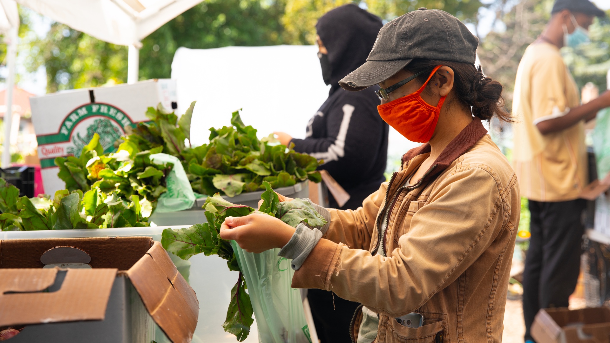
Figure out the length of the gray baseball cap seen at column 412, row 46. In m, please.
About 0.25 meters.
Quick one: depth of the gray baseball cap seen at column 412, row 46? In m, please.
About 1.10 meters.
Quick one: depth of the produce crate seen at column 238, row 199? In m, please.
About 1.45 meters.
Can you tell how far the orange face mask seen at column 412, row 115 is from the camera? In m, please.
About 1.14 meters.
